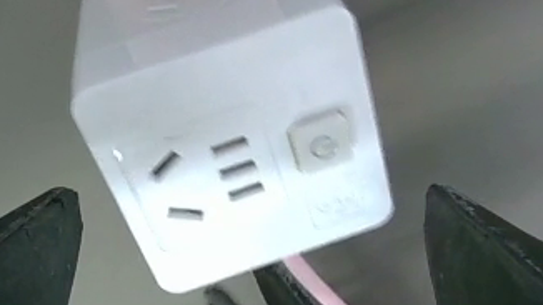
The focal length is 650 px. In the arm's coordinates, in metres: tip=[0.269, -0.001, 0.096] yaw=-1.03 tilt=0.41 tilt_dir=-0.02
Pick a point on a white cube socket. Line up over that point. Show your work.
White cube socket: pixel (224, 107)
Where the gripper would land: (249, 201)
Gap right in the picture ≈ -0.006 m
Gap up in the picture ≈ 0.026 m
Picture right, in the arm's axes = (cos(yaw), sin(yaw)) = (cos(-1.03), sin(-1.03)) = (0.515, -0.857)
Picture up, in the arm's axes = (-sin(yaw), cos(yaw)) = (0.857, 0.515)
Move = gap right × picture right + gap up × picture up = -0.006 × (0.515, -0.857) + 0.026 × (0.857, 0.515) = (0.019, 0.019) m
New position = tip + move = (0.269, -0.001) + (0.019, 0.019) = (0.288, 0.018) m
Distance to move = √(0.019² + 0.019²) = 0.027 m
Lined up before moving (within 0.02 m)? 0.027 ≥ 0.02, so no
